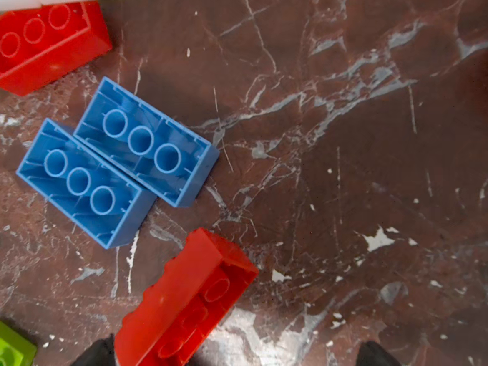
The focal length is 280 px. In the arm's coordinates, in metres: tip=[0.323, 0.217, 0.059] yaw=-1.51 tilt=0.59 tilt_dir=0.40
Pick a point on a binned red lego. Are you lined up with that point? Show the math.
Binned red lego: pixel (204, 281)
Spot straight below the gripper: (249, 307)
Offset right in the image ~ -0.012 m
Offset up in the image ~ 0.019 m
Image right, in the arm's axes = (cos(yaw), sin(yaw)) = (cos(-1.51), sin(-1.51)) = (0.061, -0.998)
Image up, in the arm's axes = (-sin(yaw), cos(yaw)) = (0.998, 0.061)
Move = offset right * image right + offset up * image up = -0.012 * (0.061, -0.998) + 0.019 * (0.998, 0.061) = (0.018, 0.013) m
Goal = tip + move = (0.323, 0.217) + (0.018, 0.013) = (0.341, 0.230) m
Length of the move = sqrt(0.018**2 + 0.013**2) = 0.022 m
Lined up (within 0.02 m)? 0.022 >= 0.02, so no
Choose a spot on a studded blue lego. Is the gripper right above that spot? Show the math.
Studded blue lego: pixel (132, 134)
Spot straight below the gripper: (249, 307)
Offset right in the image ~ -0.052 m
Offset up in the image ~ 0.080 m
Image right, in the arm's axes = (cos(yaw), sin(yaw)) = (cos(-1.51), sin(-1.51)) = (0.061, -0.998)
Image up, in the arm's axes = (-sin(yaw), cos(yaw)) = (0.998, 0.061)
Move = offset right * image right + offset up * image up = -0.052 * (0.061, -0.998) + 0.080 * (0.998, 0.061) = (0.077, 0.057) m
Goal = tip + move = (0.323, 0.217) + (0.077, 0.057) = (0.400, 0.274) m
Length of the move = sqrt(0.077**2 + 0.057**2) = 0.096 m
Lined up (within 0.02 m)? 0.096 >= 0.02, so no
